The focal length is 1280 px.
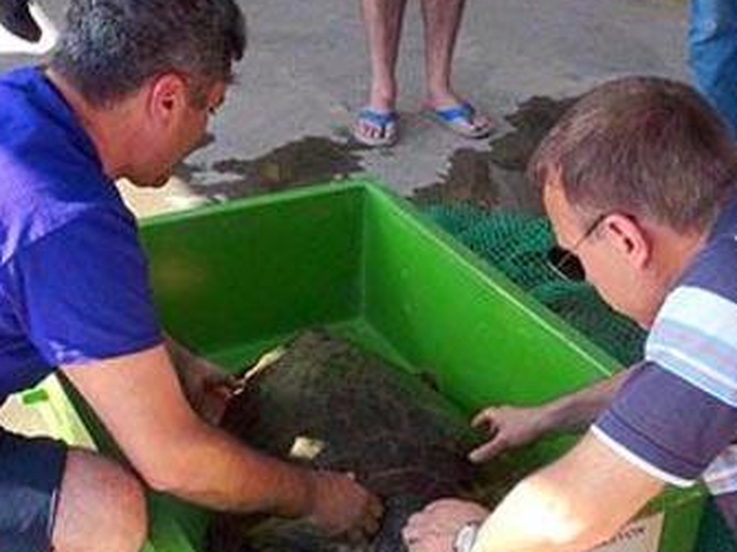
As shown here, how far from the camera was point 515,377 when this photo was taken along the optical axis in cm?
237

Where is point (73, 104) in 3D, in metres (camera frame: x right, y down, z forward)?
(-0.38, -0.22, 1.68)

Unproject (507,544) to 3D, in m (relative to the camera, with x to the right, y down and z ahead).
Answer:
(0.17, 0.33, 1.54)

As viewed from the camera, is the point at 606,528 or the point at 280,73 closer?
the point at 606,528

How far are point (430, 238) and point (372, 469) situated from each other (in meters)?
0.54

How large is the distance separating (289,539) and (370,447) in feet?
0.80

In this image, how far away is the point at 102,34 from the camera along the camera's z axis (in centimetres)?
164

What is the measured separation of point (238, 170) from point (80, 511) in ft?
6.47

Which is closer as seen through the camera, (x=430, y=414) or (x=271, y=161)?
(x=430, y=414)

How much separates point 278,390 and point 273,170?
1352 millimetres

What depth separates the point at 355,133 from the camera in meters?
3.78

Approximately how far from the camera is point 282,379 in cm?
234

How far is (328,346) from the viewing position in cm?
241

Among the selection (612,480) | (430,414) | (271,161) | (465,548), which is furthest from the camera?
(271,161)

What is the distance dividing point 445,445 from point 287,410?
0.29 meters

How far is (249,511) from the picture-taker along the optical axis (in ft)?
6.12

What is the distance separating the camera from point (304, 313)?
9.14ft

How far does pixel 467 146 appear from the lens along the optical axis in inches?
148

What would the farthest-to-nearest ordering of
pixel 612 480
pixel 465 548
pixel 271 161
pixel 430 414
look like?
pixel 271 161 > pixel 430 414 > pixel 465 548 > pixel 612 480

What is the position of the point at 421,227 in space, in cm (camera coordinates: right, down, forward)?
(10, -9, 251)

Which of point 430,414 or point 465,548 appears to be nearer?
point 465,548

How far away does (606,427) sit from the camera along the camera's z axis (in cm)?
134

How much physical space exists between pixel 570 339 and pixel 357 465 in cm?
42
